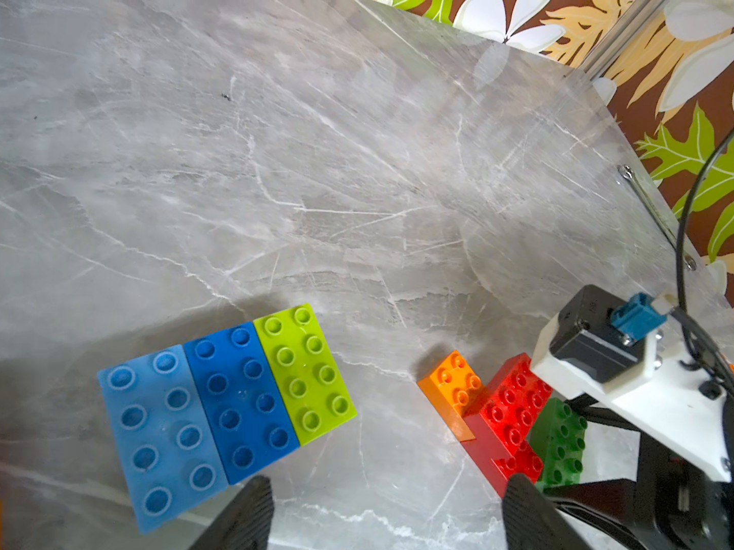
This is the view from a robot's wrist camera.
If the orange brick at (452,385) were moved slightly rightward in the frame, would it get farther from the green brick at (316,400) in the image? Yes
To help someone find the green brick at (316,400), should I tell them to look left of the orange brick at (452,385) in the image? Yes
